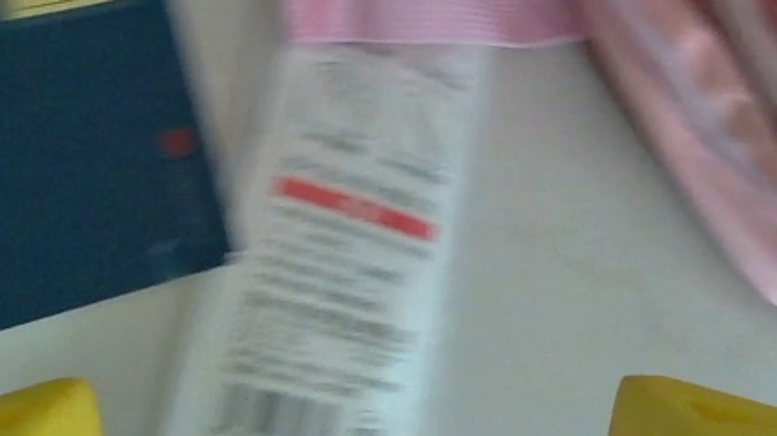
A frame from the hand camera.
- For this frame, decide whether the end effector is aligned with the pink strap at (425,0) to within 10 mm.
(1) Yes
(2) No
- 2
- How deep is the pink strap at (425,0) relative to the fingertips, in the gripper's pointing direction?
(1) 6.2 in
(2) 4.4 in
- 1
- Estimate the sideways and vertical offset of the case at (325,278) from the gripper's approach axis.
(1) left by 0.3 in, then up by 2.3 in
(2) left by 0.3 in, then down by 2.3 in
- 2
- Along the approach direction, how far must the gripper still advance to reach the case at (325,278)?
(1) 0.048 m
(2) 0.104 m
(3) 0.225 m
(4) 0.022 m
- 2
